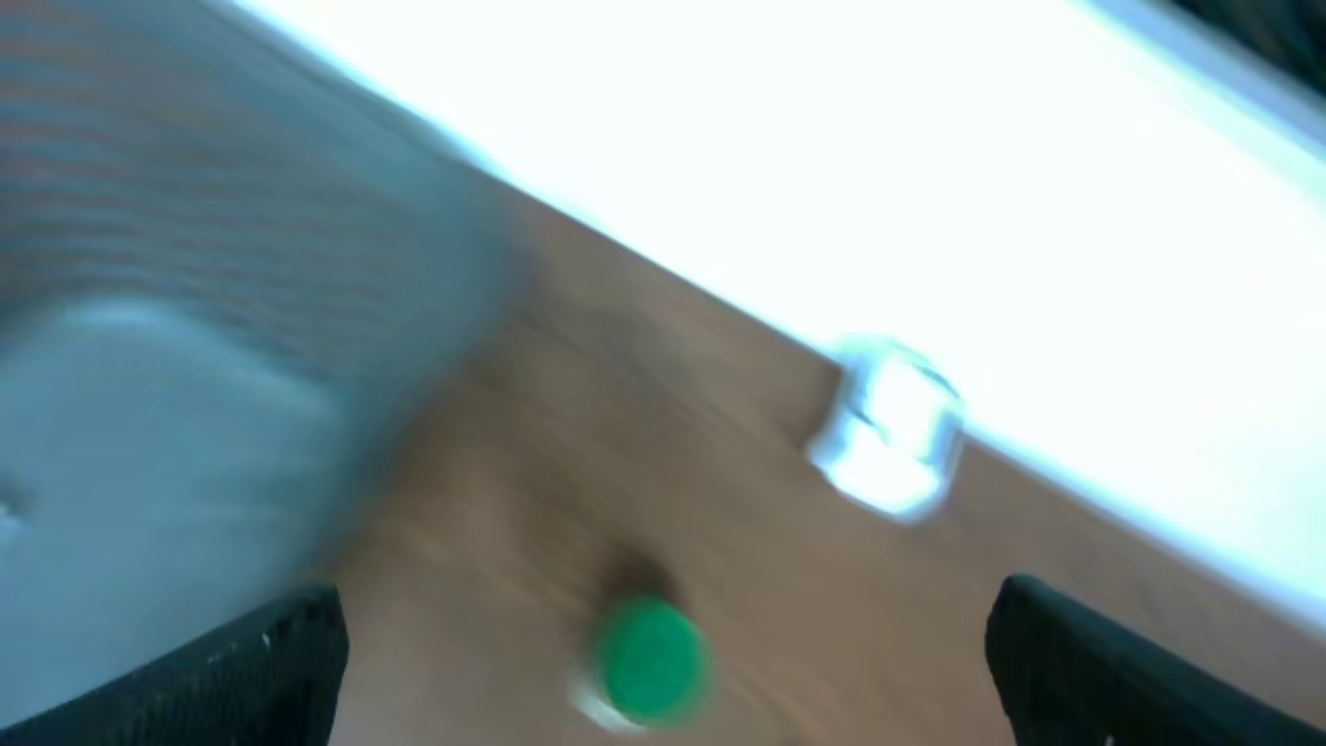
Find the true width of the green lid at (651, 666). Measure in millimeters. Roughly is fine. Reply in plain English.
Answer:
The estimated width of the green lid at (651, 666) is 76 mm.
